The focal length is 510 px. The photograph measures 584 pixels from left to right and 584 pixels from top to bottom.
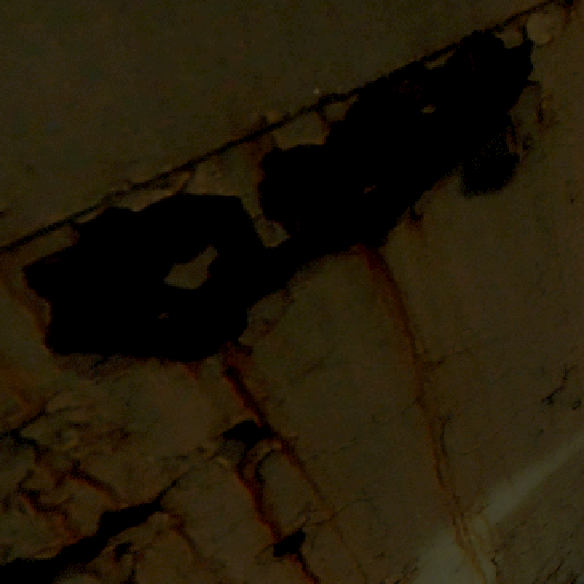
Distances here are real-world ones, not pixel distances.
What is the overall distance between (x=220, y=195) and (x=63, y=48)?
0.68 ft

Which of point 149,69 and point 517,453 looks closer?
point 149,69

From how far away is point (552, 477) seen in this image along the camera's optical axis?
3.47ft

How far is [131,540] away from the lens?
712 millimetres

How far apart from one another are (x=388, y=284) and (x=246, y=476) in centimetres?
34

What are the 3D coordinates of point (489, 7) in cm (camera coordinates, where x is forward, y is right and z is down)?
(69, 28, -40)

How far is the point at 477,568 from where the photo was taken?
3.40ft

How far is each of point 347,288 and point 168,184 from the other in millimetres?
277

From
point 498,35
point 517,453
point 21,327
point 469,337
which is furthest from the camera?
point 517,453

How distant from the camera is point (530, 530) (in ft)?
3.53

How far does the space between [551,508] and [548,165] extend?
0.77 m

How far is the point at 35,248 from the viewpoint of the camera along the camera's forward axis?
1.88 feet

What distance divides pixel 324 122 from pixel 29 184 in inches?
13.2

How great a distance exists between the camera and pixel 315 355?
2.42 feet

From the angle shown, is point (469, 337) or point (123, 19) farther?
point (469, 337)

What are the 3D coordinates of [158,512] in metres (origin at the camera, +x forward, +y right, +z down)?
(0.72, -0.17, 0.29)

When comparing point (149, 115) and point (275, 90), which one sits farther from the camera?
point (275, 90)

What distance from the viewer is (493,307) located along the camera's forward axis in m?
0.85

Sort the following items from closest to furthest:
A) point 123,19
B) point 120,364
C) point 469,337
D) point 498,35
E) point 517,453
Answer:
point 123,19
point 120,364
point 498,35
point 469,337
point 517,453

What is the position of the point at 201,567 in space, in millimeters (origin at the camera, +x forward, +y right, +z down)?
(767, -123, 396)

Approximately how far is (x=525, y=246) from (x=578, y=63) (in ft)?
1.01

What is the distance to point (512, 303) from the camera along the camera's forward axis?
2.84ft

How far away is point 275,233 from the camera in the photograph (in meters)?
0.66
